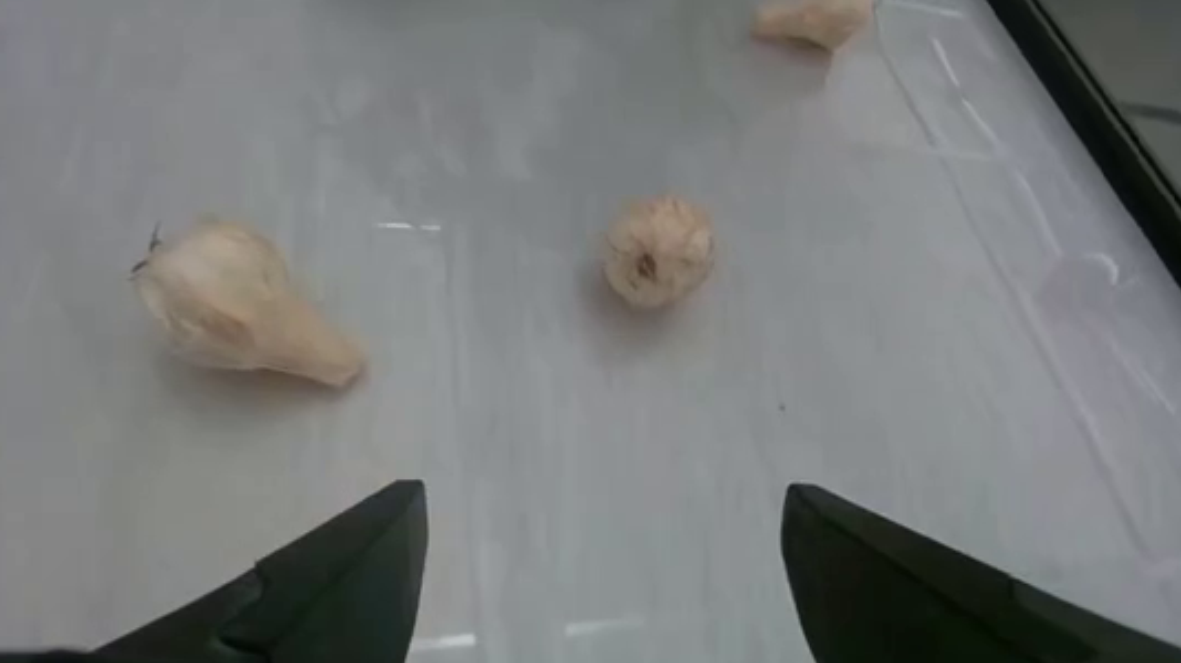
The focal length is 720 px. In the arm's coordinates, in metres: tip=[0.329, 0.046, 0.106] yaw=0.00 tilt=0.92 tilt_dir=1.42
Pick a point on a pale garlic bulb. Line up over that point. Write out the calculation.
Pale garlic bulb: at (799, 23)
Spot straight below the gripper: (503, 652)
Error right in the picture ≈ 0.148 m
Error up in the picture ≈ 0.330 m
Picture right, in the arm's axes = (cos(yaw), sin(yaw)) = (cos(0.00), sin(0.00)) = (1.000, 0.000)
Picture up, in the arm's axes = (-sin(yaw), cos(yaw)) = (0.000, 1.000)
Move = error right × picture right + error up × picture up = 0.148 × (1.000, 0.000) + 0.330 × (0.000, 1.000) = (0.148, 0.330) m
Target = tip + move = (0.329, 0.046) + (0.148, 0.330) = (0.477, 0.376) m
Distance to move = √(0.148² + 0.330²) = 0.362 m
Already lined up (within 0.02 m)? 0.362 ≥ 0.02, so no
